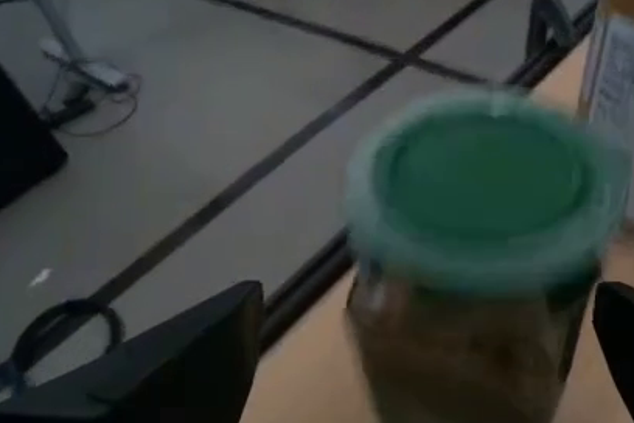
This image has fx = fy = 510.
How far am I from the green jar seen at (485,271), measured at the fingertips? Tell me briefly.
39 millimeters.

